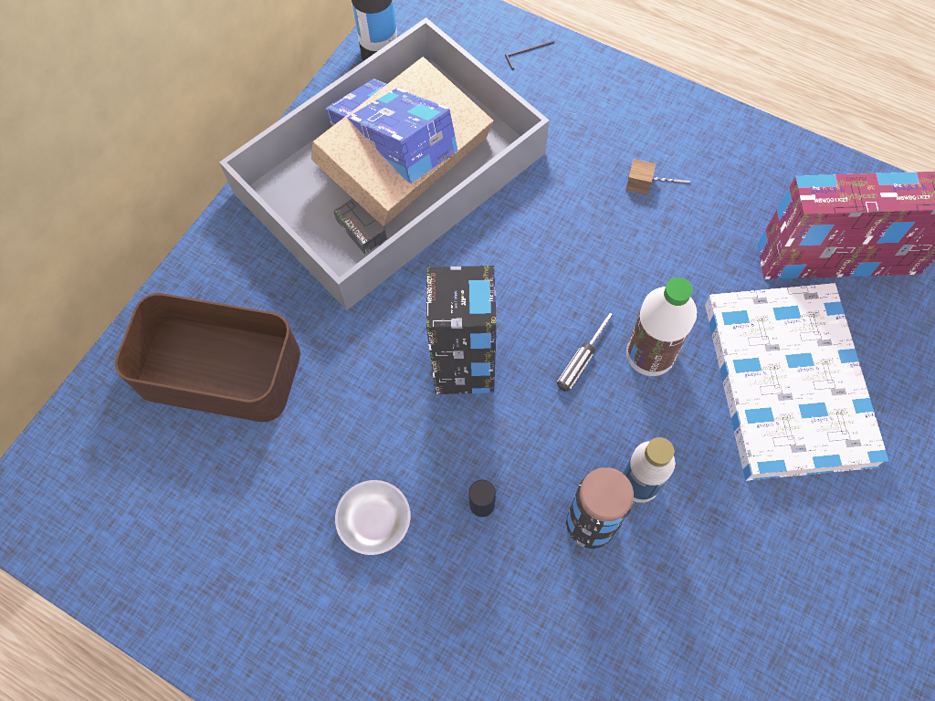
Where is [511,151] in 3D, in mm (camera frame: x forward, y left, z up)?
(1204, -61, 274)

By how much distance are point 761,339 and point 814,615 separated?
34.4cm

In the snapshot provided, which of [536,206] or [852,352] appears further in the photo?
[536,206]

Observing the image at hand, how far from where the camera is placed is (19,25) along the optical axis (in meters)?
1.00

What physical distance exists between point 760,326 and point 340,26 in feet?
3.20

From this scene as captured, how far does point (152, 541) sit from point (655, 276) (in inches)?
29.08

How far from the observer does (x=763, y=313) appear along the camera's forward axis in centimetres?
114.3

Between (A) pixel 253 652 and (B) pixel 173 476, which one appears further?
(B) pixel 173 476

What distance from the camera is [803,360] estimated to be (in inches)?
43.91

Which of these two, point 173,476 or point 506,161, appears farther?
point 506,161

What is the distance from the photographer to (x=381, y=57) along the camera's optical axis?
1.27m

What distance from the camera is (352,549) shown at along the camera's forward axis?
1035 millimetres

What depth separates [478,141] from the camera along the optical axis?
49.95 inches

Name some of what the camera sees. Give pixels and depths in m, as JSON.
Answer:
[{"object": "box", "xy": [360, 225], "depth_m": 1.206}, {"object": "block", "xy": [640, 176], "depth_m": 1.228}]

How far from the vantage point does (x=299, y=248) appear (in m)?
1.16

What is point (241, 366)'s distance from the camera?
115.2 cm

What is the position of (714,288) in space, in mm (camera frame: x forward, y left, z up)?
(1191, -338, 84)

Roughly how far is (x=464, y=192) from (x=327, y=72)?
34.6 centimetres
